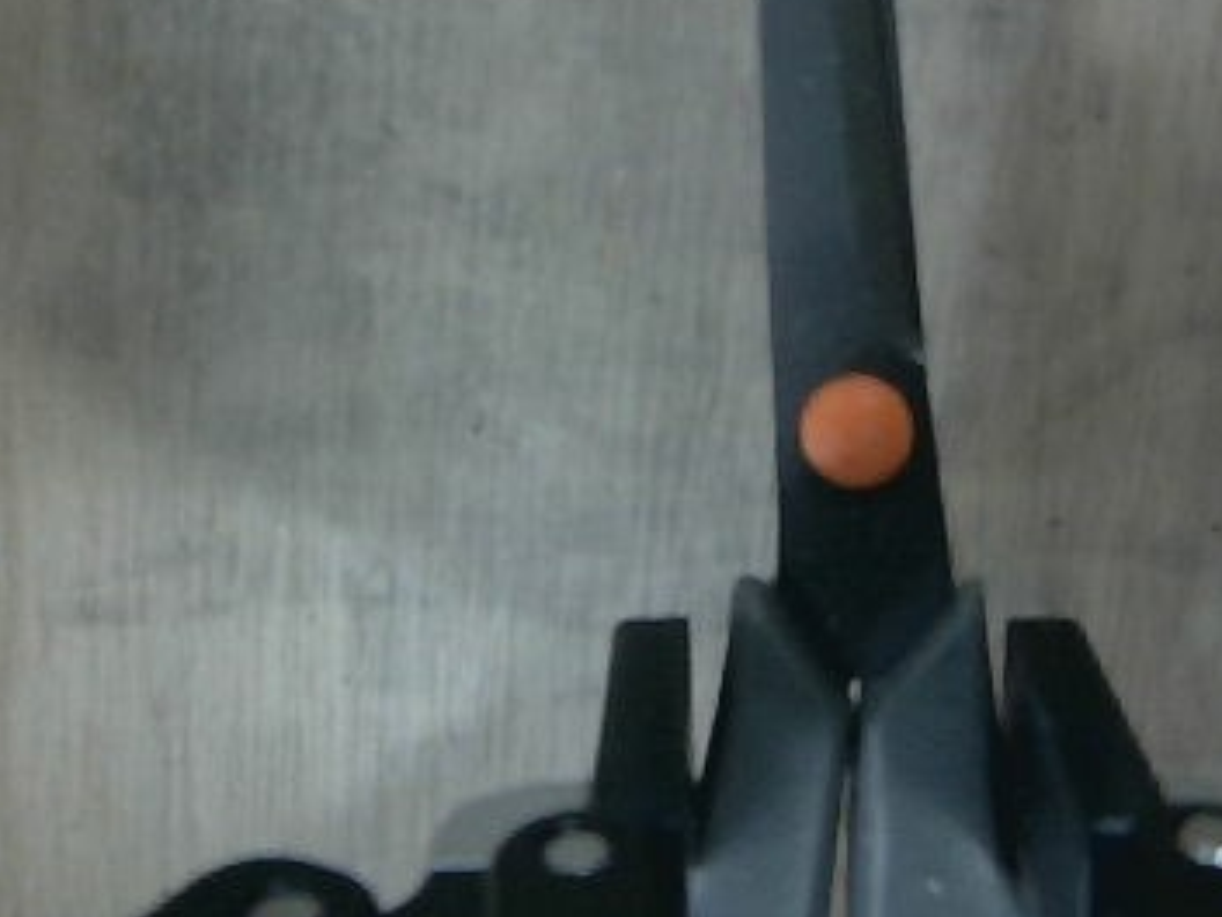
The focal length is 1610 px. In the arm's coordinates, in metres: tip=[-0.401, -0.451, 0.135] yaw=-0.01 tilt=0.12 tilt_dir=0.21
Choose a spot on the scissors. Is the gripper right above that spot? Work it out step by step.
Scissors: pixel (914, 811)
Where the gripper would land: (845, 834)
Offset right in the picture ≈ 0.003 m
Offset up in the picture ≈ 0.010 m
Picture right, in the arm's axes = (cos(yaw), sin(yaw)) = (cos(-0.01), sin(-0.01)) = (1.000, -0.010)
Picture up, in the arm's axes = (-sin(yaw), cos(yaw)) = (0.010, 1.000)
Move = offset right * picture right + offset up * picture up = 0.003 * (1.000, -0.010) + 0.010 * (0.010, 1.000) = (0.003, 0.010) m
Goal = tip + move = (-0.401, -0.451) + (0.003, 0.010) = (-0.398, -0.441) m
Length of the move = sqrt(0.003^2 + 0.010^2) = 0.010 m
Lined up (within 0.02 m)? 0.010 < 0.02, so yes
